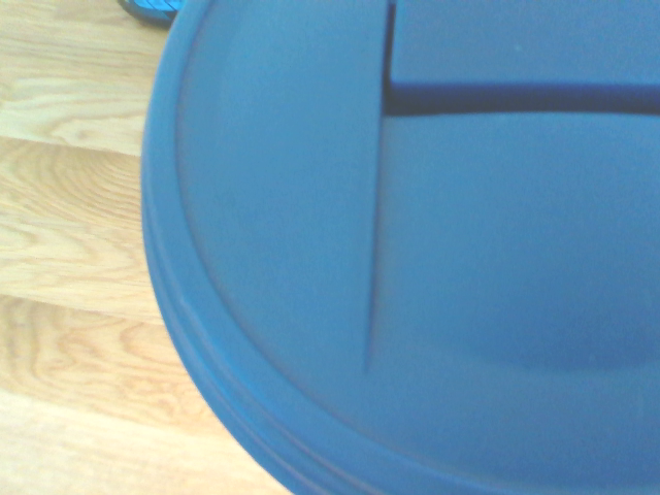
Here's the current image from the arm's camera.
the spot at (17,174) distance to camera: 40.6 centimetres
the spot at (26,288) camera range: 36.7 centimetres
Euclidean distance the spot at (93,303) to the spot at (29,191): 9.6 centimetres
range to the spot at (43,417): 33.2 centimetres
closer to viewer the spot at (33,87) vs the spot at (93,303): the spot at (93,303)
3D dist the spot at (26,288) to the spot at (33,87): 15.5 centimetres
